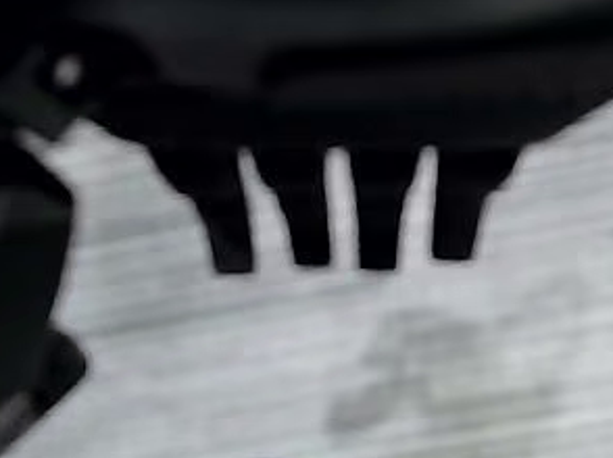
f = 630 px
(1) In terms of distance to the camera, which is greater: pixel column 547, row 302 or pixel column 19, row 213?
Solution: pixel column 547, row 302
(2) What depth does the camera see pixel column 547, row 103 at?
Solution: 62 mm
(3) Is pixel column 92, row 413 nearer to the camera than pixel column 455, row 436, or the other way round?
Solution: pixel column 455, row 436
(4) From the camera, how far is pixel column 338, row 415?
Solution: 610 mm
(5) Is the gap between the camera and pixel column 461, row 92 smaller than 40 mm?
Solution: no
